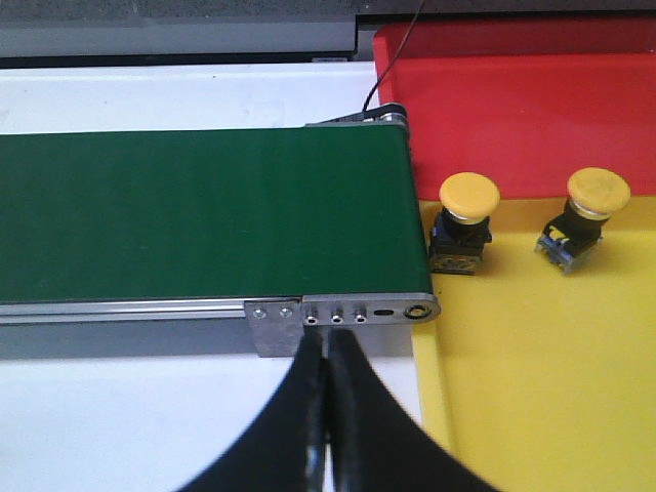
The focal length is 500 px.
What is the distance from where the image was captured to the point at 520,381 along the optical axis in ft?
1.07

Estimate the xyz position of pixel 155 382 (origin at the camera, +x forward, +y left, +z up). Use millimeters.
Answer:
(335, 112, -98)

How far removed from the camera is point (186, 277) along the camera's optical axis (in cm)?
30.3

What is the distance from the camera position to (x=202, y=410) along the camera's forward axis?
32.3cm

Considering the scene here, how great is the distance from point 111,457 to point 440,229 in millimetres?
257

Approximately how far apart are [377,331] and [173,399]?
143 mm

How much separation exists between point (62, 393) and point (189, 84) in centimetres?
34.0

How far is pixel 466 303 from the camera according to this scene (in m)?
0.36

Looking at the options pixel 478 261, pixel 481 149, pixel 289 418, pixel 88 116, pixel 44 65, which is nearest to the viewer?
pixel 289 418

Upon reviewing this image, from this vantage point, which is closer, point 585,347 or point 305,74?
point 585,347

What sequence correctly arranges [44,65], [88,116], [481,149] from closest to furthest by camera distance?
[481,149], [88,116], [44,65]

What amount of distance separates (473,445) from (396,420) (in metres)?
0.26

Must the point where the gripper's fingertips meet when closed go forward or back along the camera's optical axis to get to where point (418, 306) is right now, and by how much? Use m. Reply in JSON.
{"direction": "forward", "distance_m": 0.177}

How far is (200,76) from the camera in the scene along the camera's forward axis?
55.4cm

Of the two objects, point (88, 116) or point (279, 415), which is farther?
point (88, 116)

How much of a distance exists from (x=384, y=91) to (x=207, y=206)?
22.4 centimetres

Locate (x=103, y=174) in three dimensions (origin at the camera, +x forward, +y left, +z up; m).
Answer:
(0.357, 0.156, 0.042)

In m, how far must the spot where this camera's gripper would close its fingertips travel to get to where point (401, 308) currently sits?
0.18

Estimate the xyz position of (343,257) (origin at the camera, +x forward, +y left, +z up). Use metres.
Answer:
(0.308, -0.012, -0.014)

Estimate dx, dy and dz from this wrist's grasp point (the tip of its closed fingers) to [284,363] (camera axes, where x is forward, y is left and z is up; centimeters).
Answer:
(22.6, 3.0, -5.6)

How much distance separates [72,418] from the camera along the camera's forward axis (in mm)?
322

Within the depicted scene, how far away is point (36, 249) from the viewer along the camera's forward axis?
12.49 inches

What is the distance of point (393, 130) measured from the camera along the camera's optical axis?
37.8 cm

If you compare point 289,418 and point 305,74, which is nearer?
point 289,418

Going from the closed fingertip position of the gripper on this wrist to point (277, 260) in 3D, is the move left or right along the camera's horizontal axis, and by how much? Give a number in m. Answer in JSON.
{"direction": "left", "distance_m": 0.032}

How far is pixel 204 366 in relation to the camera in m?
0.34

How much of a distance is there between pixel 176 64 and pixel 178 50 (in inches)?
0.59
